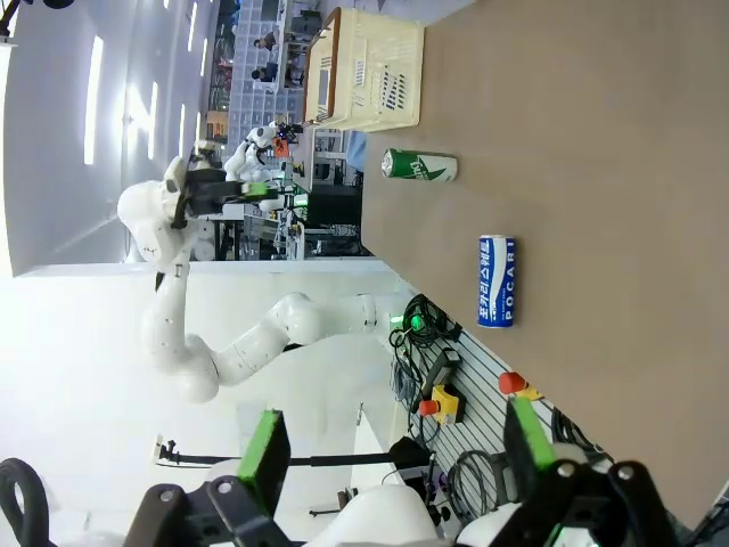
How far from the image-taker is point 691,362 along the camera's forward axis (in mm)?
300

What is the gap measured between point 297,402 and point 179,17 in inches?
243.51

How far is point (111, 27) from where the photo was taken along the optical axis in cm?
279.6

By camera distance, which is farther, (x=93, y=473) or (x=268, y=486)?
(x=93, y=473)

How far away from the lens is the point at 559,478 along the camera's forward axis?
90 mm

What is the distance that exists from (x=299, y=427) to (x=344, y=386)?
34.3 cm

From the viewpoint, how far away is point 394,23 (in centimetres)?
78.0

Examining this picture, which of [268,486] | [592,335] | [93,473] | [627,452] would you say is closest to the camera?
[268,486]

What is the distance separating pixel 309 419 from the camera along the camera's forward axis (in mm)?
2137

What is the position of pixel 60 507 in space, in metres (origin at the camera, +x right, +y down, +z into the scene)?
(-2.030, 1.498, 1.903)

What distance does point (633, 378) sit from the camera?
372 millimetres

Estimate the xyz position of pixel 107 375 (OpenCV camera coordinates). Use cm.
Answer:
(-134.7, 48.3, 182.6)

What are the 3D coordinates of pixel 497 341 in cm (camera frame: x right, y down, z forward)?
(20.9, 9.3, 62.9)

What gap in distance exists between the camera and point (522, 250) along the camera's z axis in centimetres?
56.3

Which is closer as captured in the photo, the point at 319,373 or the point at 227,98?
the point at 319,373

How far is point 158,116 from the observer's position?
472.8 centimetres

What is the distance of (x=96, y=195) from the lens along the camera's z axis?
117.21 inches

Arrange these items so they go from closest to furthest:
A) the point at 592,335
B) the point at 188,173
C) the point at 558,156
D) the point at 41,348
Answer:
the point at 592,335 → the point at 558,156 → the point at 188,173 → the point at 41,348

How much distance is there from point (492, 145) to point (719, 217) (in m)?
0.402

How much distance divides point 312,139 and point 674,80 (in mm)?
2637

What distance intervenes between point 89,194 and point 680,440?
12.309 ft

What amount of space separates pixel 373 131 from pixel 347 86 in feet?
1.193

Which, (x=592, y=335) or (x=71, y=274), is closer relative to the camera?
(x=592, y=335)
